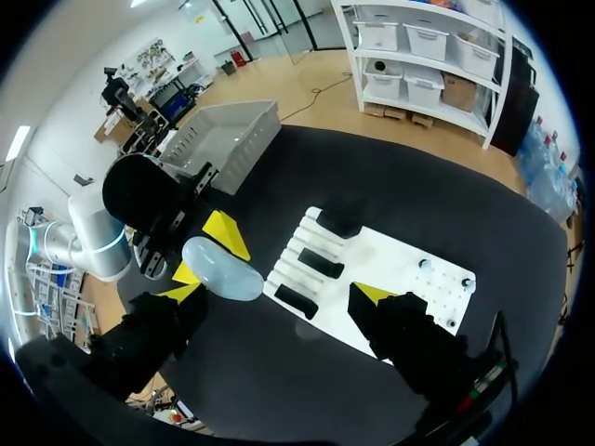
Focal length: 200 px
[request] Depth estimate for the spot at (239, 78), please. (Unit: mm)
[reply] 2705 mm
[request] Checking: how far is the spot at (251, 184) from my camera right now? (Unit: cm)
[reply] 40.0 cm
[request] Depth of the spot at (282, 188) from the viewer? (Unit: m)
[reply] 0.366 m
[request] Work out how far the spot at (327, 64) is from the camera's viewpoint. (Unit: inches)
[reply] 78.6 in
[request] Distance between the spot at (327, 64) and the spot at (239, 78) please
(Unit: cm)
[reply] 156.9 cm
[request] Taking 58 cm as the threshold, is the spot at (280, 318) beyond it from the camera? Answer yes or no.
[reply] no
